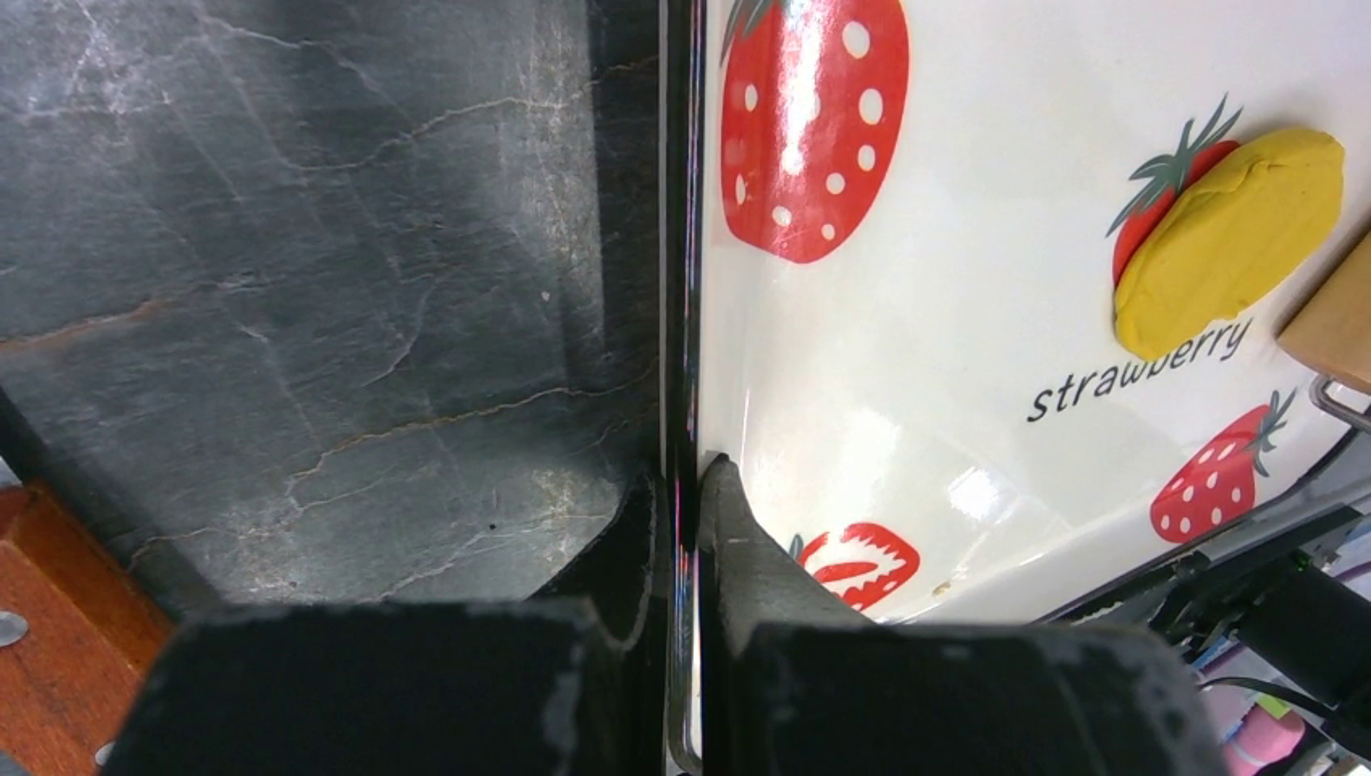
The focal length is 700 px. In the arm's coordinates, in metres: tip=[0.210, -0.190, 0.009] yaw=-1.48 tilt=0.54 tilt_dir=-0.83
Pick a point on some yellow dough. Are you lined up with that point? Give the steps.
Yellow dough: pixel (1248, 219)
Where the gripper would land: (679, 466)
Error right in the picture ≈ 0.163 m
Error up in the picture ≈ 0.036 m
Picture right, in the arm's axes = (cos(yaw), sin(yaw)) = (cos(-1.48), sin(-1.48)) = (0.091, -0.996)
Picture up, in the arm's axes = (-sin(yaw), cos(yaw)) = (0.996, 0.091)
Move = error right × picture right + error up × picture up = 0.163 × (0.091, -0.996) + 0.036 × (0.996, 0.091) = (0.051, -0.159) m
Goal = tip + move = (0.210, -0.190) + (0.051, -0.159) = (0.261, -0.349) m
Length of the move = √(0.051² + (-0.159)²) = 0.167 m
Lined up (within 0.02 m)? 0.167 ≥ 0.02, so no
